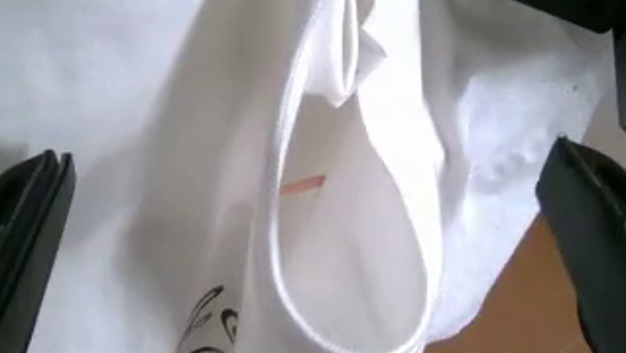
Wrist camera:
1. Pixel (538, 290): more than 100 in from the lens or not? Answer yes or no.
No
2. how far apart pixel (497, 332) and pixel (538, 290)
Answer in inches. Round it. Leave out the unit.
7
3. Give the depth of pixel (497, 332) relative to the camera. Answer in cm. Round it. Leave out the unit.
143
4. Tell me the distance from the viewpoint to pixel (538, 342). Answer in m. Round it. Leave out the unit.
1.43
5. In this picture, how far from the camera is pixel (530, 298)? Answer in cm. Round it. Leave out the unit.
150
